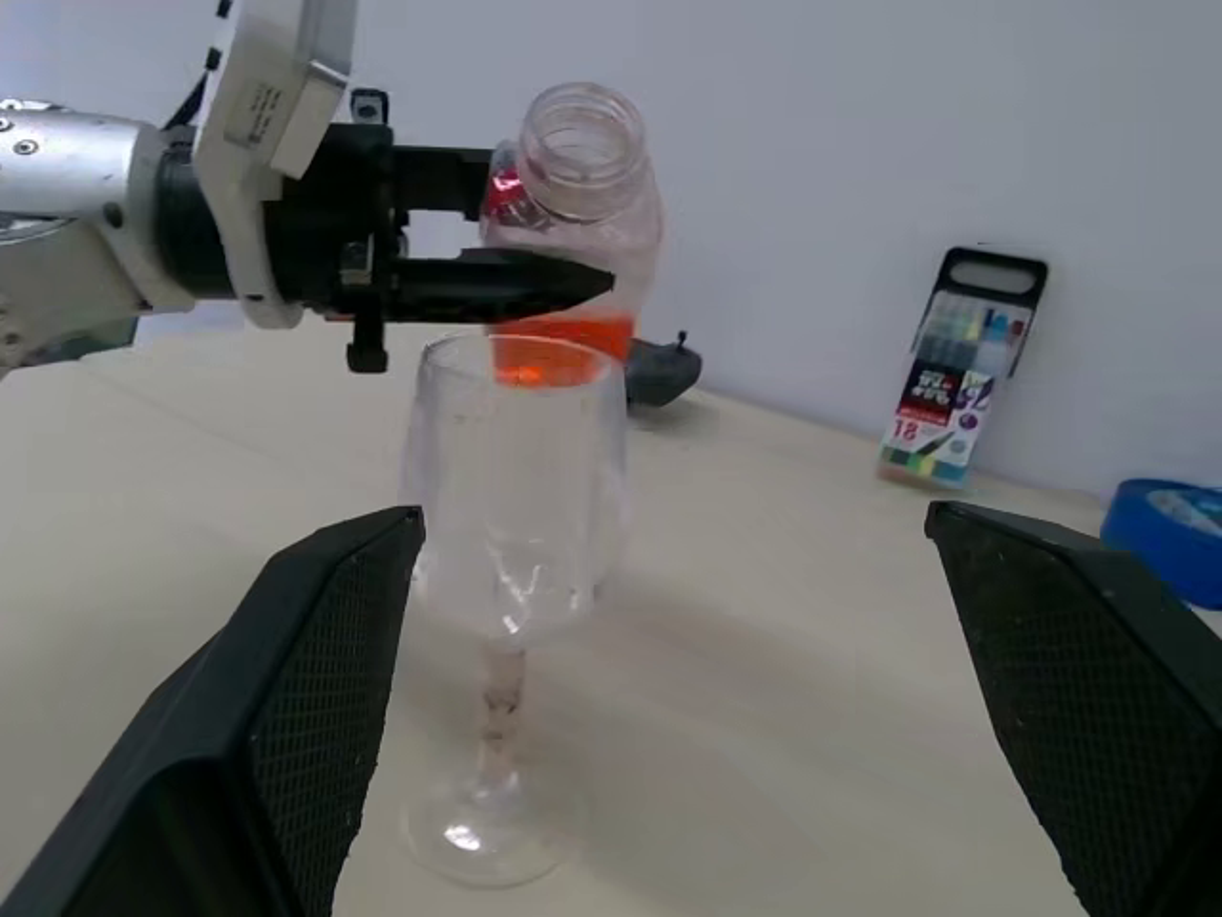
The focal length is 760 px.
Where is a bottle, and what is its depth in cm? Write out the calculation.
Position in the image: (575, 195)
Edges: (485, 196), (661, 233)
Apparent span = √((661 − 485)² + (233 − 196)²) = 180 px
Actual span ≈ 6.3 cm
Depth = focal length × actual span ÷ apparent span = 760 × 6.3 ÷ 180 = 26.6 cm
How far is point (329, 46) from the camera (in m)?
0.19
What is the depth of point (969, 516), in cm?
9.5
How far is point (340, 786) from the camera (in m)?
0.07
